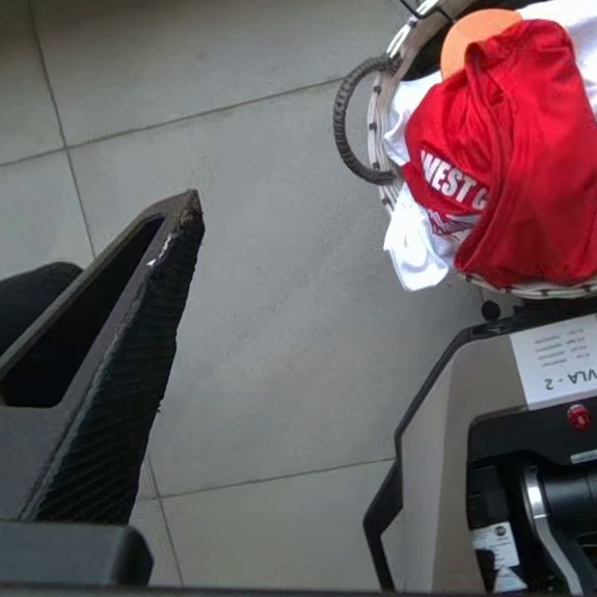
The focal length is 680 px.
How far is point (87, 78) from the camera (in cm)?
111.0
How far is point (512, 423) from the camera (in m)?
0.823
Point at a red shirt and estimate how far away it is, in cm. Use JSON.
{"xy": [528, 165], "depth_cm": 61.6}
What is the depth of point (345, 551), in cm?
115.9
